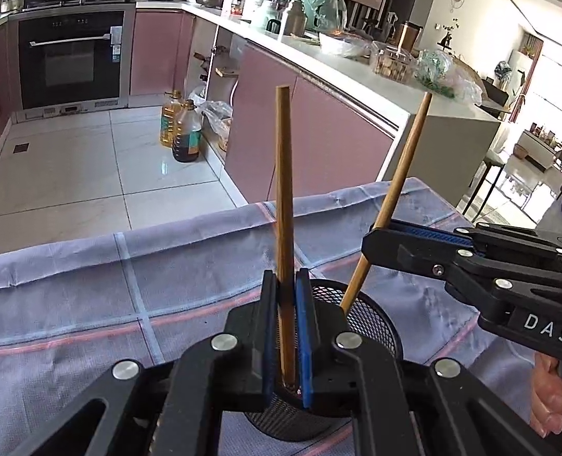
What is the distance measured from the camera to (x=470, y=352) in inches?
10.98

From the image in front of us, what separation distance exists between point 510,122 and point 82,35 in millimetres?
5849

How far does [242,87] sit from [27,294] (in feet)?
3.945

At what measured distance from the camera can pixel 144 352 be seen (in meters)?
0.226

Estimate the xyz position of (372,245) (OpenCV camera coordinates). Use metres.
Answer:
(0.042, 0.009, 0.144)

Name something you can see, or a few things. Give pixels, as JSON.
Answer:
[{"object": "mesh holder", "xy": [375, 319]}]

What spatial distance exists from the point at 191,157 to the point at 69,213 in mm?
757

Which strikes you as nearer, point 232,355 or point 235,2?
point 232,355

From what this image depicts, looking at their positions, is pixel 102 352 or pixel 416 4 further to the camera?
pixel 416 4

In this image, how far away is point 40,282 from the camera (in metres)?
0.228

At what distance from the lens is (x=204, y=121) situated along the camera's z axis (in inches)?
67.37

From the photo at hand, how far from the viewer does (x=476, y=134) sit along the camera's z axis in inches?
32.56

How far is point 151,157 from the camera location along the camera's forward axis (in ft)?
5.508

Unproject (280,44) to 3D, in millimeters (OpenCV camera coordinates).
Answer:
(-3, -588, 912)

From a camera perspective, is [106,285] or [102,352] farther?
[106,285]

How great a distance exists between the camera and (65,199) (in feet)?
4.192

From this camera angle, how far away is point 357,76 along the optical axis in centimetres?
75.1

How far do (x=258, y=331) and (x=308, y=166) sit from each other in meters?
0.884
